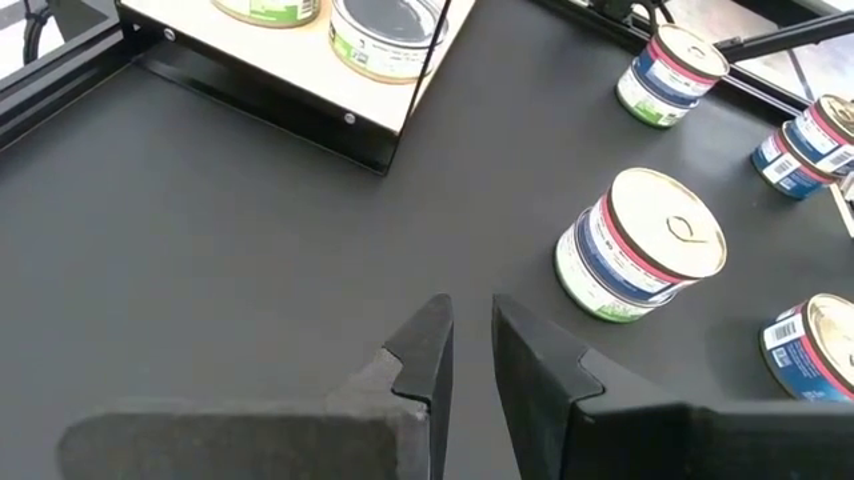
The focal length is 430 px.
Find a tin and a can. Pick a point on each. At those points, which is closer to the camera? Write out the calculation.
Tin: at (787, 171), depth ≈ 47.9 cm
Can: at (807, 338), depth ≈ 31.2 cm
Compare the depths: 31.2 < 47.9
Closer to the camera: can
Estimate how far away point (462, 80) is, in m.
0.424
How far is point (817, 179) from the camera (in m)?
0.468
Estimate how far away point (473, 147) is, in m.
0.374
